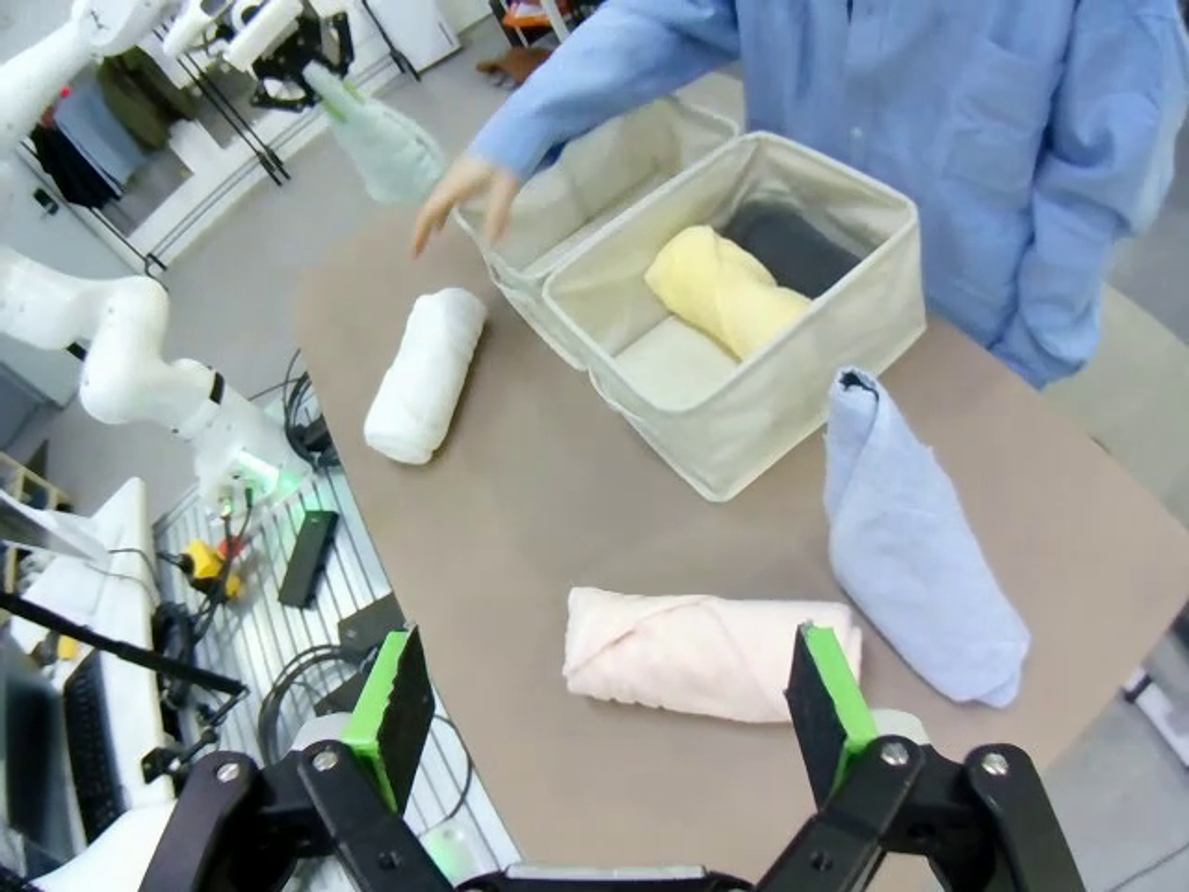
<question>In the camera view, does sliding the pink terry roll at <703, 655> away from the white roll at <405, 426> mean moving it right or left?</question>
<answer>Right</answer>
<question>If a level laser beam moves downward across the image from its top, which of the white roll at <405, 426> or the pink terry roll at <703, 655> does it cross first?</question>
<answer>The white roll</answer>
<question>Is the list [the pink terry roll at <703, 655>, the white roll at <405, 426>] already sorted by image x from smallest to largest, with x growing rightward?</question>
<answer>No</answer>
